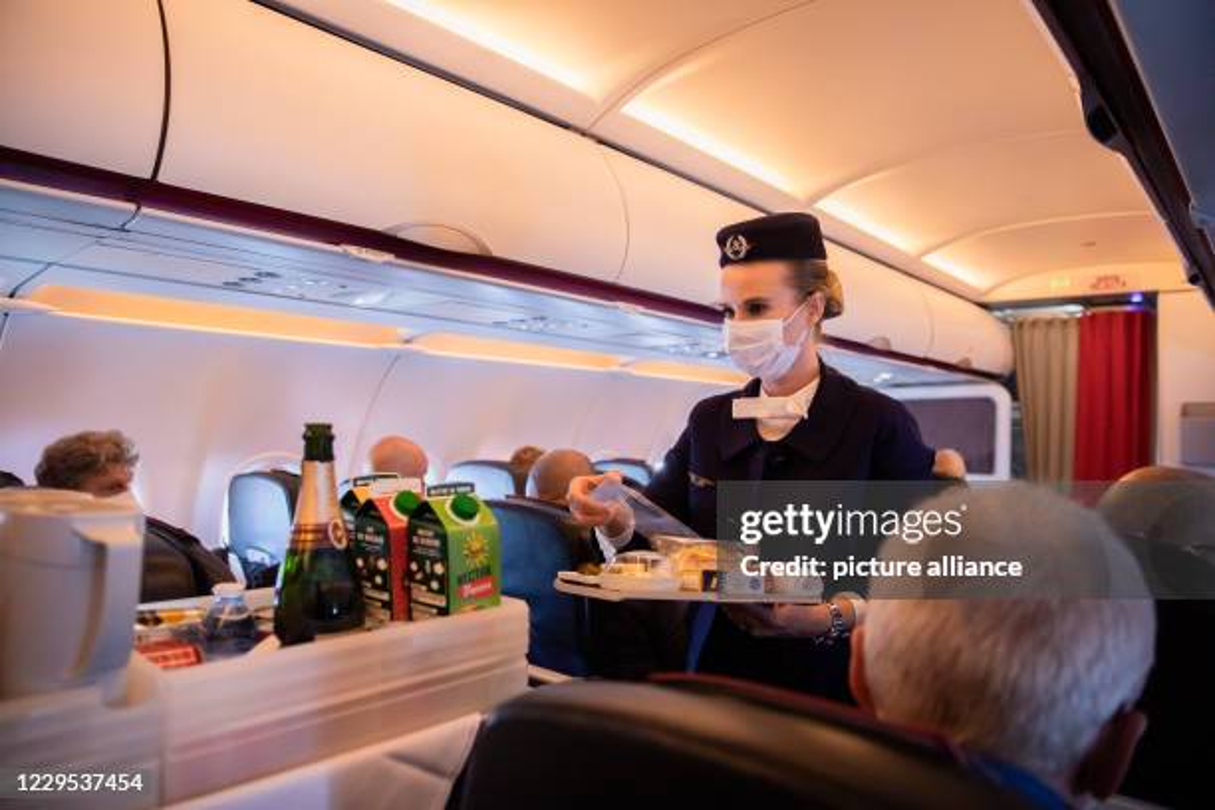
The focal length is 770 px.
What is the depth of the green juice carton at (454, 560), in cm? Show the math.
Opposite edges: (449, 485), (449, 615)
True size ≈ 21.4 cm
Size in pixels = 615 − 485 = 130 px
Distance from the camera = focal length × true size / size in pixels = 770 × 21.4 / 130 = 126.8 cm
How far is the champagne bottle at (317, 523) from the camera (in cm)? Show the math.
Opposite edges: (314, 422), (313, 640)
True size ≈ 33.5 cm
Size in pixels = √((314 − 313)² + (640 − 422)²) = 218 px
Distance from the camera = focal length × true size / size in pixels = 770 × 33.5 / 218 = 118.3 cm
